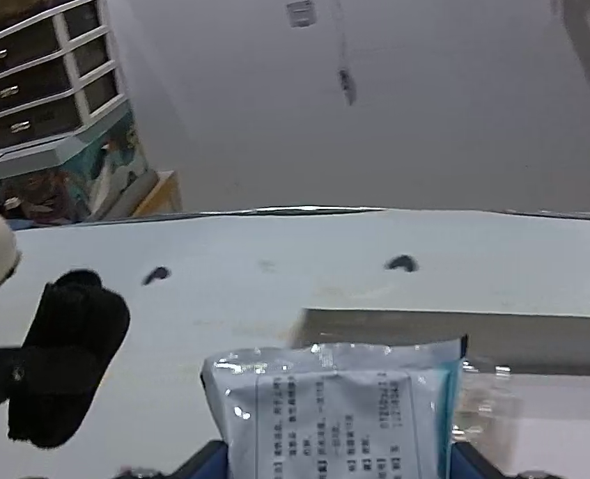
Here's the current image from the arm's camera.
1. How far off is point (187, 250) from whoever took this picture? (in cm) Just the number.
57.2
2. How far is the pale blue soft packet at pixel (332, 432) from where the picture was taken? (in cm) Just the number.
12.8
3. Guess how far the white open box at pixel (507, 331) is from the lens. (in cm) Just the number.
34.2
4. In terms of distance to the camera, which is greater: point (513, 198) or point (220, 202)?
point (220, 202)
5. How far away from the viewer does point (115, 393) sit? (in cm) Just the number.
41.3
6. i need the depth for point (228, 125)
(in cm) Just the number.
124.3
